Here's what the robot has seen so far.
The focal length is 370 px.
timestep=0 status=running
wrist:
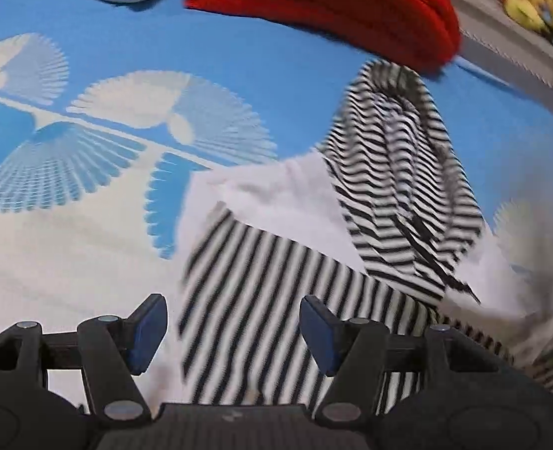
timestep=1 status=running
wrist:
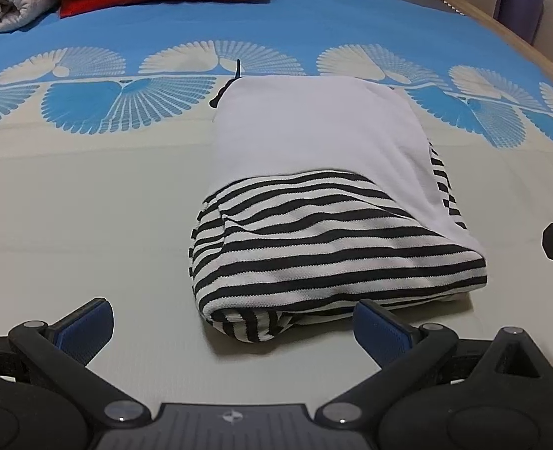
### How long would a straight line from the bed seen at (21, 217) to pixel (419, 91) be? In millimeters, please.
633

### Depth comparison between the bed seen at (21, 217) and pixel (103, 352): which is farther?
bed seen at (21, 217)

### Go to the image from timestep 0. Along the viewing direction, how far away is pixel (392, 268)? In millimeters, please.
380

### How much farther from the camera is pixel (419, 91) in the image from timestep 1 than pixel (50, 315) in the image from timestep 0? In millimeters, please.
330

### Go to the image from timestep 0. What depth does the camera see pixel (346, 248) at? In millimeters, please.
379

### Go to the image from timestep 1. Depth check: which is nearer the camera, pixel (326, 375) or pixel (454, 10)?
pixel (326, 375)

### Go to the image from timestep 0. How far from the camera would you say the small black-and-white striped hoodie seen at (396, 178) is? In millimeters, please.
453

